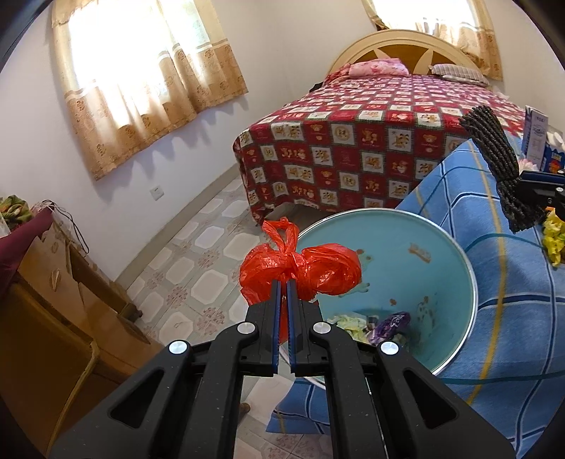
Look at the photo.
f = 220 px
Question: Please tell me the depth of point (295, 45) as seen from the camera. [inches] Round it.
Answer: Roughly 77 inches from the viewpoint.

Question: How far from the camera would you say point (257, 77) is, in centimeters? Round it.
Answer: Close to 190 centimeters.

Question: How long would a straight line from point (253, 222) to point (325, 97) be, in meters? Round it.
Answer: About 0.87 meters.

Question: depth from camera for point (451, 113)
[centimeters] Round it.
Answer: It's about 47 centimeters away.

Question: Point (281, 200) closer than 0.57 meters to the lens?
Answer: No

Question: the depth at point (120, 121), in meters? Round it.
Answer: The depth is 0.94 meters.

